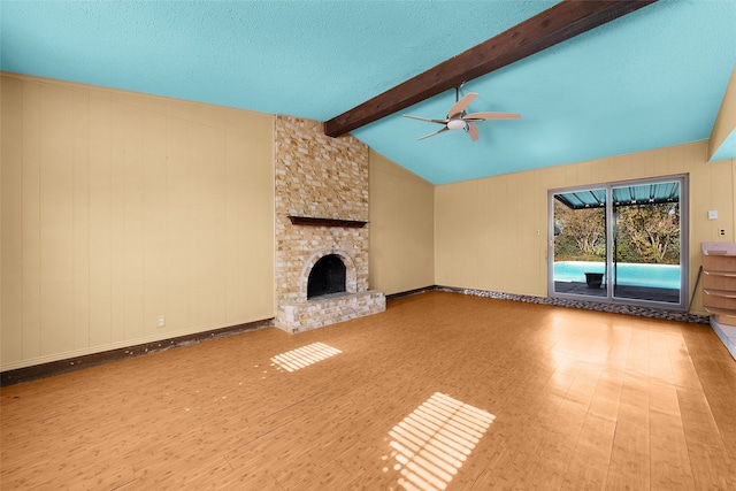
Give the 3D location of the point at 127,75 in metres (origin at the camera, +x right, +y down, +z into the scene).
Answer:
(-2.50, -1.77, 2.98)

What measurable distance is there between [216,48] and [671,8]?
4032mm

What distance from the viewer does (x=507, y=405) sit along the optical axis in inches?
89.1

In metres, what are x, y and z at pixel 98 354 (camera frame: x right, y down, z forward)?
(-2.91, 1.18, 3.10)

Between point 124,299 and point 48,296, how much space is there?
23.0 inches

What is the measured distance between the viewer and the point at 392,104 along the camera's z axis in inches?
153

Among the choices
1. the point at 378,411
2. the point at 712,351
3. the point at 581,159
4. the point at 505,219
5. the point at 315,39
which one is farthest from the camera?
the point at 505,219

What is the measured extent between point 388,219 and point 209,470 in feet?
17.0

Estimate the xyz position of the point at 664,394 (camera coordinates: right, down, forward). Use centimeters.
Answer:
(247, 125, 240)

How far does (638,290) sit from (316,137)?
8008 mm

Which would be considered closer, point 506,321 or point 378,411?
point 378,411

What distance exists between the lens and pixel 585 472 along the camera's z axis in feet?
5.27

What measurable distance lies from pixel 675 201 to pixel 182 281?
27.6ft

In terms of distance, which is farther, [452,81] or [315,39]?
[452,81]

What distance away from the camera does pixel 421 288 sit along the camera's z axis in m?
7.12

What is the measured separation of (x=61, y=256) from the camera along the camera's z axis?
2.91 meters

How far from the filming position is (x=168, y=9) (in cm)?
227

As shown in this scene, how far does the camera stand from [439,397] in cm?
239

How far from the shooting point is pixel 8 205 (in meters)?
2.66

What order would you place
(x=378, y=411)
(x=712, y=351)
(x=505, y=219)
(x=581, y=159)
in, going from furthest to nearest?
(x=505, y=219) → (x=581, y=159) → (x=712, y=351) → (x=378, y=411)

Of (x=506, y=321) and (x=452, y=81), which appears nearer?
(x=452, y=81)

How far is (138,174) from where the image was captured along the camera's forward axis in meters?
3.32

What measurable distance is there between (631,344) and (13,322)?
21.9 ft
